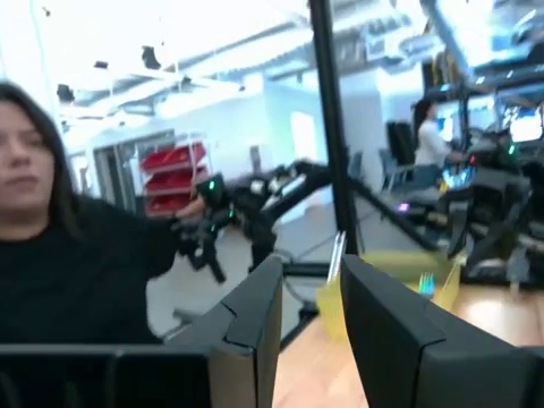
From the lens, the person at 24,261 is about 23.7 in away.
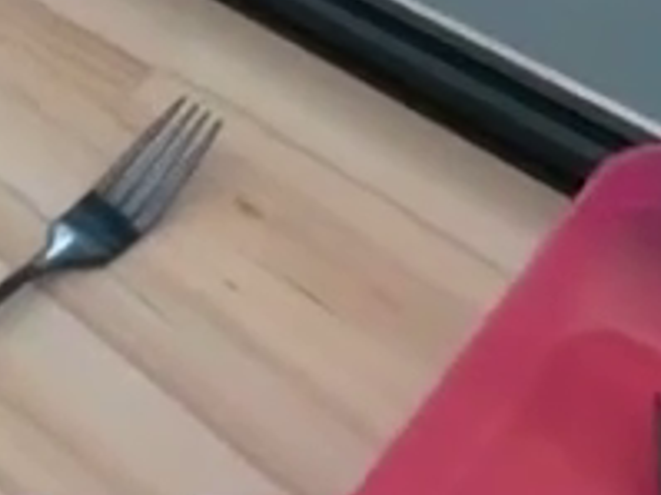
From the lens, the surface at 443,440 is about 11.9 in away.
